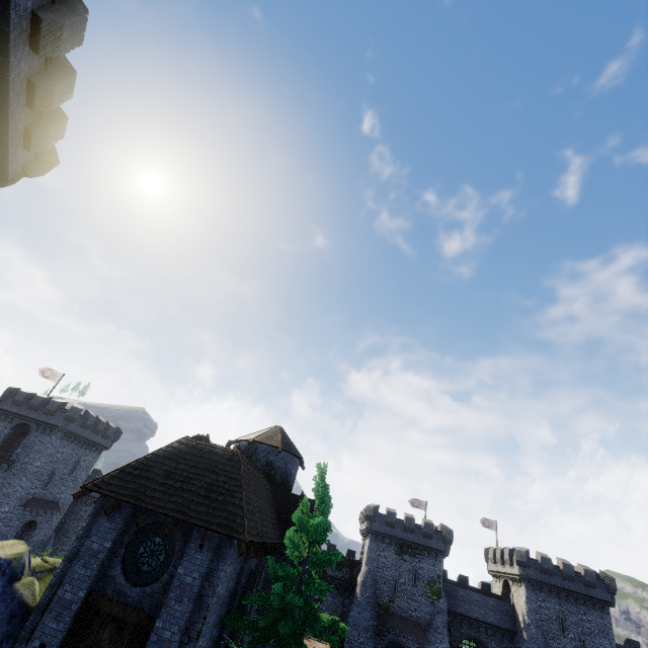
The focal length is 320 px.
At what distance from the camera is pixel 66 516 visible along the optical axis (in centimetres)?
4806

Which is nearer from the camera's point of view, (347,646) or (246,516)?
(246,516)

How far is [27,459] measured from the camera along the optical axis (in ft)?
129

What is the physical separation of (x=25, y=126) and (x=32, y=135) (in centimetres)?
34

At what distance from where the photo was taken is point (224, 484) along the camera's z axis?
46.2ft

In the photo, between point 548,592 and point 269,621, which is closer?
point 269,621

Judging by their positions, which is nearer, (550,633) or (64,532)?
(550,633)

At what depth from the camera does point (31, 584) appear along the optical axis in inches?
488

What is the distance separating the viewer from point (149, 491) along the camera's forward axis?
13.3m

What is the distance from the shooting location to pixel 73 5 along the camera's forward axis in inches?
405

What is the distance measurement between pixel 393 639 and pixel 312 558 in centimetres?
3595

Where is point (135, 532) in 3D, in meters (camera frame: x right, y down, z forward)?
(-7.42, 8.17, 12.73)

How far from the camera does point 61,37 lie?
34.1 ft

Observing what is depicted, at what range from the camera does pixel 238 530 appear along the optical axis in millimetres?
12344

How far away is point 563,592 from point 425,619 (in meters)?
17.8

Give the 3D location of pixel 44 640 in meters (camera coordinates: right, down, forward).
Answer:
(-9.30, 10.51, 10.77)

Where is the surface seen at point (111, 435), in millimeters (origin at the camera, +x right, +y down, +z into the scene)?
(-32039, 16899, 48938)

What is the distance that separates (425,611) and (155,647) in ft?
138

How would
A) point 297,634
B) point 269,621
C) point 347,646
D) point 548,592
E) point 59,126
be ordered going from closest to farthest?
point 269,621 < point 297,634 < point 59,126 < point 347,646 < point 548,592

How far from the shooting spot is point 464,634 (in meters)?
40.8

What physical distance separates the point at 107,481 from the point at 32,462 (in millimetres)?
38175

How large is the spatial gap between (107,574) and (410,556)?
4209 cm

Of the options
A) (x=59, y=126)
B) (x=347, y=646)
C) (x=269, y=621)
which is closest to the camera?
(x=269, y=621)
